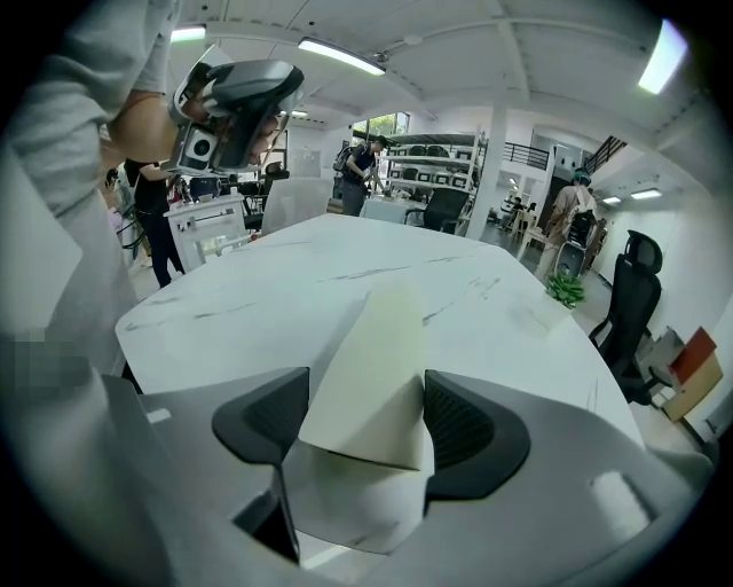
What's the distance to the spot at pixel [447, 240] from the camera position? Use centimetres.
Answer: About 51.8 cm.
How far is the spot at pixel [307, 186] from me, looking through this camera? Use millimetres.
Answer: The depth is 820 mm.
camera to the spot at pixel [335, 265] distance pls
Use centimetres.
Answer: It's roughly 29.4 cm from the lens.
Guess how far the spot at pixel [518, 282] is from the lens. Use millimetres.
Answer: I'd estimate 315 mm.
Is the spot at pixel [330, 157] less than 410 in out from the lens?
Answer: Yes
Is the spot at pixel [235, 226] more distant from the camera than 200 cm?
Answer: No
